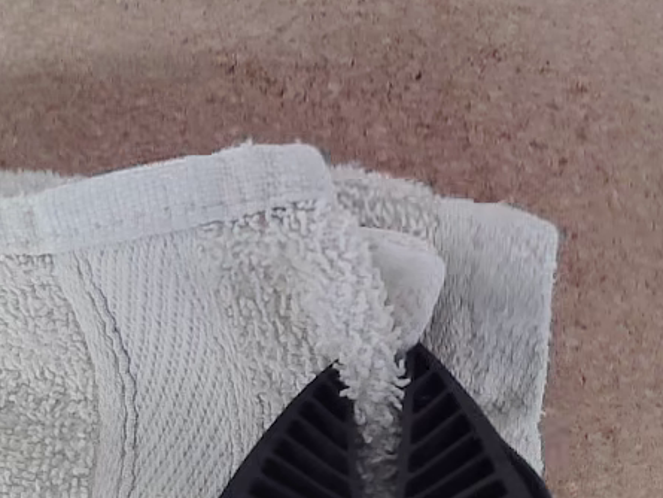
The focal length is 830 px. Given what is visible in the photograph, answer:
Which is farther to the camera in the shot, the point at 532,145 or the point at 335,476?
the point at 532,145

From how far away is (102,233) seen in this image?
13.2cm

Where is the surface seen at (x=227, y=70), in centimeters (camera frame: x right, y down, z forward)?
(-2.2, -3.7, 16.5)

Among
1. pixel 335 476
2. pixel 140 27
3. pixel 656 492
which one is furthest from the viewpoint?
pixel 140 27

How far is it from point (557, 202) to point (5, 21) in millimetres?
129

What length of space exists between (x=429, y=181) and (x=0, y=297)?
85 mm

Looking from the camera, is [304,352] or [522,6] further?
[522,6]

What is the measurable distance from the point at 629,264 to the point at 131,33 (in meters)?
0.12

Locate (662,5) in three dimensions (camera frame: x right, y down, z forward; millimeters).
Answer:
(76, -58, 171)

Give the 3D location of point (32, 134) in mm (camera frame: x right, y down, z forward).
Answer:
(-64, -24, 161)

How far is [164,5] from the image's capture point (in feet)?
0.55

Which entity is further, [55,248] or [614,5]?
[614,5]

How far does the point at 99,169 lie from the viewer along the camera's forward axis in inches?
6.28

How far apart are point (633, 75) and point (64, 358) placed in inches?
5.11

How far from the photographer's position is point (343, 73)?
0.17m

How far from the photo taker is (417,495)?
0.11m

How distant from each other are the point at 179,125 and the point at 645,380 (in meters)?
0.11

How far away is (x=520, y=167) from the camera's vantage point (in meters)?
0.16

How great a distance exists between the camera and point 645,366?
0.15 metres

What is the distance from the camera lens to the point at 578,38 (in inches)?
6.62

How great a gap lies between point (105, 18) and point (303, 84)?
0.157 feet

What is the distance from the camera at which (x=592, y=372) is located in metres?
0.15

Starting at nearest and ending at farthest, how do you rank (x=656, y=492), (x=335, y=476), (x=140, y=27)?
1. (x=335, y=476)
2. (x=656, y=492)
3. (x=140, y=27)
